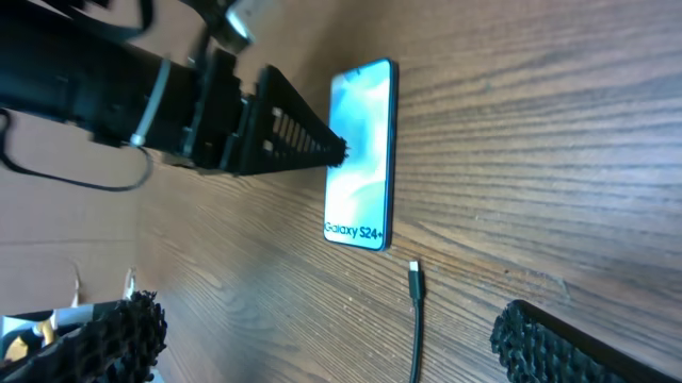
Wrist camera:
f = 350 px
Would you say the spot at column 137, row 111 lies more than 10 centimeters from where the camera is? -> Yes
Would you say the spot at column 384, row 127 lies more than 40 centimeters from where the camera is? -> No
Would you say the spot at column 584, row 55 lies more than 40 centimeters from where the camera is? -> No
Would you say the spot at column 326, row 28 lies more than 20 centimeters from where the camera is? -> Yes
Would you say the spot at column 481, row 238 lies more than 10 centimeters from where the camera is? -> Yes
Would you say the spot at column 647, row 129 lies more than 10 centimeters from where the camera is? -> Yes
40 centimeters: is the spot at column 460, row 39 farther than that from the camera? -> No
